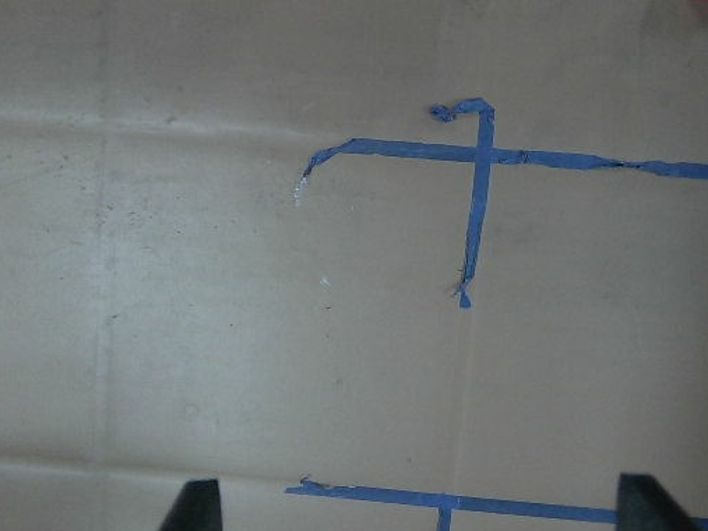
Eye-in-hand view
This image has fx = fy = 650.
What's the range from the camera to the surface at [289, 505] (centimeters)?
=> 45.6 cm
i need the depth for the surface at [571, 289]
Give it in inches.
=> 16.8 in
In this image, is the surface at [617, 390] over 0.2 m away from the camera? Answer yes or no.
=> yes
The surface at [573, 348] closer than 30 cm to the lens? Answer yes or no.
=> no
